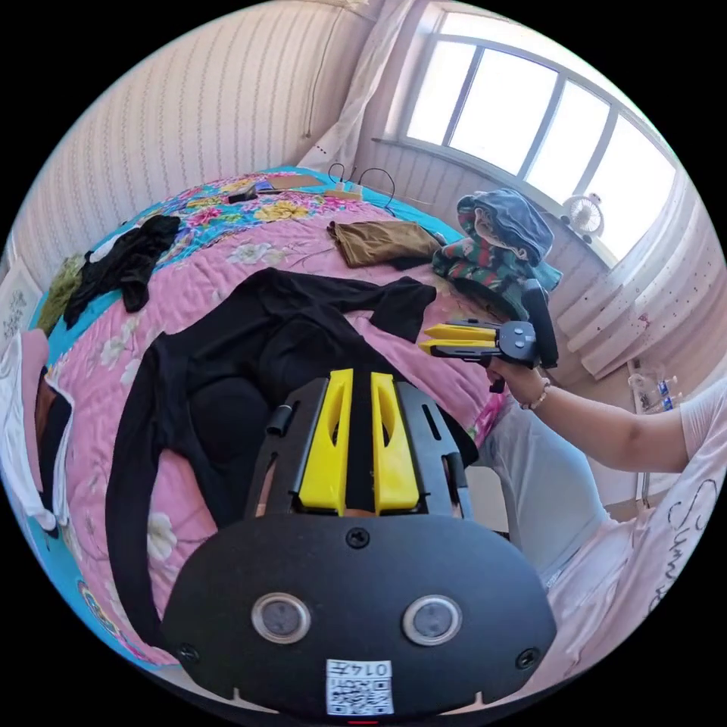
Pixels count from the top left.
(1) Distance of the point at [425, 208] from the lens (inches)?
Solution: Around 54.4 inches.
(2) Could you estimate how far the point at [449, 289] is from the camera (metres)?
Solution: Around 0.517 metres.
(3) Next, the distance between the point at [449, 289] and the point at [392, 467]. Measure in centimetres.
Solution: Around 55.1 centimetres.
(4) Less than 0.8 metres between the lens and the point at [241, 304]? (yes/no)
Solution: Yes.
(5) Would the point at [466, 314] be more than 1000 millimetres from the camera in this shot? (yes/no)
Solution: No.
